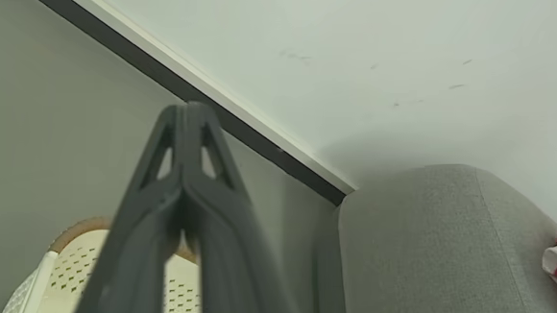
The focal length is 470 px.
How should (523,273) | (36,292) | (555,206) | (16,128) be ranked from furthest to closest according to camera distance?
(555,206)
(523,273)
(16,128)
(36,292)

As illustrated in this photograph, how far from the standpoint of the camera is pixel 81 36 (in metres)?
0.680

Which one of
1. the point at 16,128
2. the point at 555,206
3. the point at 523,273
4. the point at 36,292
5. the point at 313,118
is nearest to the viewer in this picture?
the point at 36,292

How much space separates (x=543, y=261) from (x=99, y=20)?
68.3cm

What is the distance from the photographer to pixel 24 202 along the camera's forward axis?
1.658ft

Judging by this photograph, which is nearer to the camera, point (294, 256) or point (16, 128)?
point (16, 128)

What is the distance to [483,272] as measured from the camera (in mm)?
627

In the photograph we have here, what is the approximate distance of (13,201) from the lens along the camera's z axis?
0.495 meters

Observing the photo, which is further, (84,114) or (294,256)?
(294,256)

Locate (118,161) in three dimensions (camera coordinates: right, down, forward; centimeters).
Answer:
(-22.6, 1.0, 63.9)

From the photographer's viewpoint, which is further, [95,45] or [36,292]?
[95,45]

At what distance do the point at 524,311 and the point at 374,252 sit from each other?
0.191m

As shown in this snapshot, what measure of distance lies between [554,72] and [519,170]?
0.217 m

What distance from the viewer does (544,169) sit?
0.917 meters

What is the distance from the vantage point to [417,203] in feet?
2.368

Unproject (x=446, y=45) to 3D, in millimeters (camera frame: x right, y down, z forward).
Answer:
(243, -165, 724)

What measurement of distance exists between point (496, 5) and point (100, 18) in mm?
567

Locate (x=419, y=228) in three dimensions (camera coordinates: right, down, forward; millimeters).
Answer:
(188, 96, 697)

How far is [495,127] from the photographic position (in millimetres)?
843

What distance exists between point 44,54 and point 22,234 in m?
0.273

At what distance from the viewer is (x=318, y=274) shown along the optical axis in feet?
2.670

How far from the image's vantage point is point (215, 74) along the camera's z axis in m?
0.753

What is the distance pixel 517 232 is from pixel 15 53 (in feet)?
2.319
